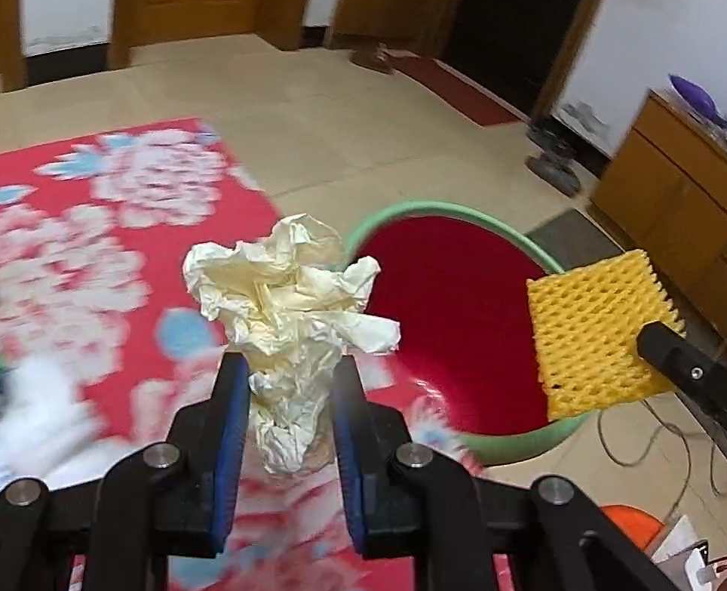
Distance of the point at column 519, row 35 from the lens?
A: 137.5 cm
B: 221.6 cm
B: 221.6 cm
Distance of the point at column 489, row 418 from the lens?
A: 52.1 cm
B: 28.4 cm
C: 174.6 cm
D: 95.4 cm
A: 52.1 cm
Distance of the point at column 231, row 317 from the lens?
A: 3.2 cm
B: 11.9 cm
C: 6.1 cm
B: 11.9 cm
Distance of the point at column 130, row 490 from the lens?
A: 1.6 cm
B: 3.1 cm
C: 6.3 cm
C: 6.3 cm
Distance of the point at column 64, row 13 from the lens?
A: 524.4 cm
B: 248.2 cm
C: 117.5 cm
C: 117.5 cm
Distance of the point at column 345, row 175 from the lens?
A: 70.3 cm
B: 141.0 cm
B: 141.0 cm
